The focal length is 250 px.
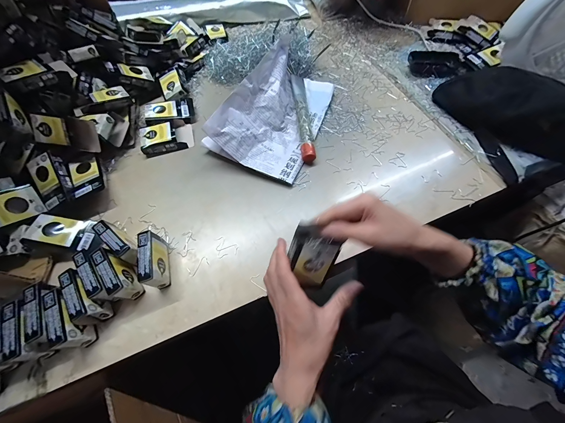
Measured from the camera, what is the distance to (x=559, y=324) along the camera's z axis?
0.264m

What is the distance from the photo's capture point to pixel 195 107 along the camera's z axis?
21.96 inches

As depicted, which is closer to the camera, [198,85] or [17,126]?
[17,126]

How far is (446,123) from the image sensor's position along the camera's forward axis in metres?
0.499

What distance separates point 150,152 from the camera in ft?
1.603

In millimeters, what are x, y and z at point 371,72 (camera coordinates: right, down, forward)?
(210, -332, 584)

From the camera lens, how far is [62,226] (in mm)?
379

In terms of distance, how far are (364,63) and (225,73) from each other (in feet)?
1.098

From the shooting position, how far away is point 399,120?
1.691 ft

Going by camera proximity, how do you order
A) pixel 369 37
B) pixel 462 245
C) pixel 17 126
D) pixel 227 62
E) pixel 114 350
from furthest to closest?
pixel 369 37 → pixel 227 62 → pixel 17 126 → pixel 114 350 → pixel 462 245

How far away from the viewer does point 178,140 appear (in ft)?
1.599

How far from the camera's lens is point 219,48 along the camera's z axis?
569 mm

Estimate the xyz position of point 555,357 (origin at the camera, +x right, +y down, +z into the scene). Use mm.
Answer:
(292, 157, 264)

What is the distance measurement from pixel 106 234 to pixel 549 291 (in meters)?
0.560

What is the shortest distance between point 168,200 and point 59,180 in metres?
0.166

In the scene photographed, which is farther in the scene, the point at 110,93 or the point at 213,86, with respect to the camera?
the point at 213,86

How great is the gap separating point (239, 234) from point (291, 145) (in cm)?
20.9

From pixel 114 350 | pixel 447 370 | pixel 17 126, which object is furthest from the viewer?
pixel 447 370

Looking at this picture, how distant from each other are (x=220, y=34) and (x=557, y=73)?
795 millimetres

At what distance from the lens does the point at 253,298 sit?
1.174 feet

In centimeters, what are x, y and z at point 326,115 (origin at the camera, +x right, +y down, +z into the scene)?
(9.4, -20.4, 52.4)

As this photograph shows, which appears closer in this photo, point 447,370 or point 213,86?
point 447,370

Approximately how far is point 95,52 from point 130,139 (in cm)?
16.9
